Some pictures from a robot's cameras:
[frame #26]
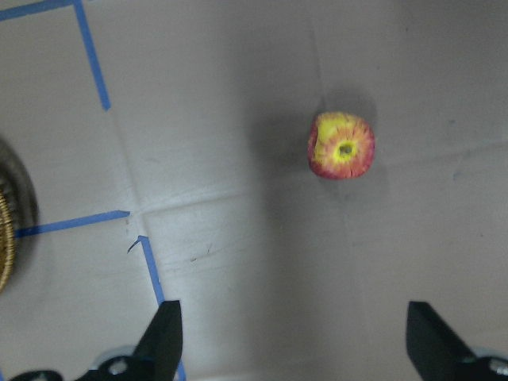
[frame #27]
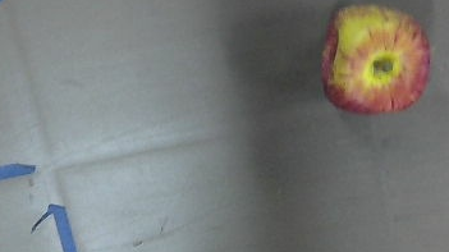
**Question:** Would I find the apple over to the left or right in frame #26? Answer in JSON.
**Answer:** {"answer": "right"}

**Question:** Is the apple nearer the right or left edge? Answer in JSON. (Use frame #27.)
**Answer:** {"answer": "right"}

